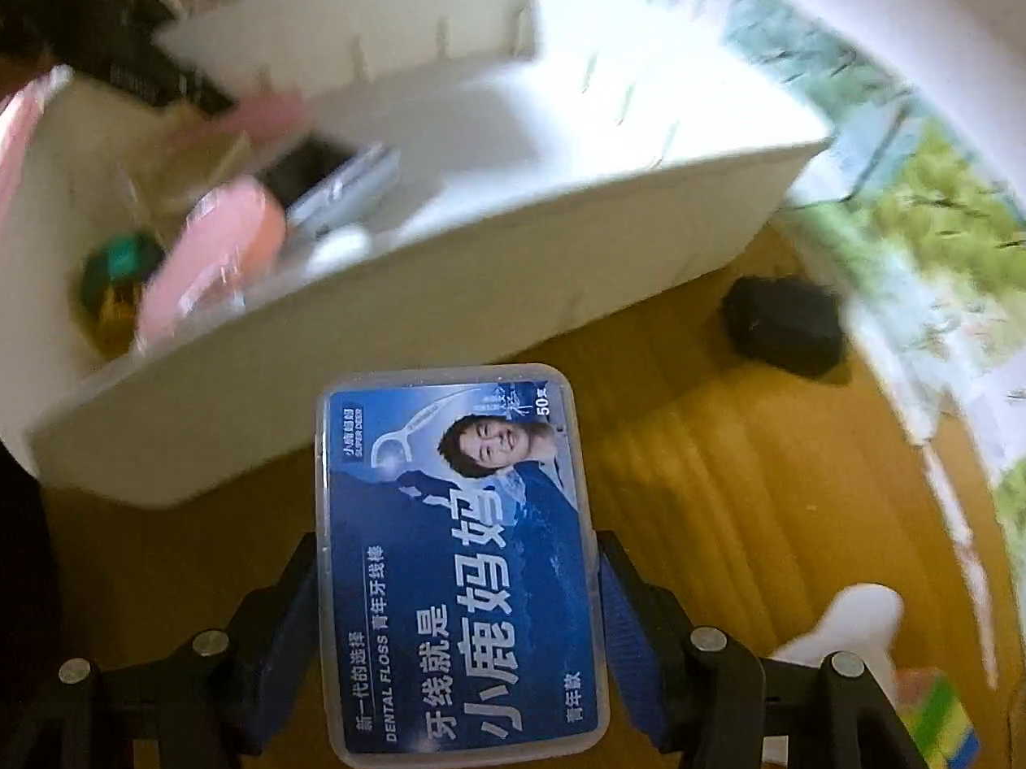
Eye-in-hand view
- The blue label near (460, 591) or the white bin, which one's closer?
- The blue label
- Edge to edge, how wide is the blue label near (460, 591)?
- Approximately 5 centimetres
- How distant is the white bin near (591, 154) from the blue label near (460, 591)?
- Approximately 24 centimetres
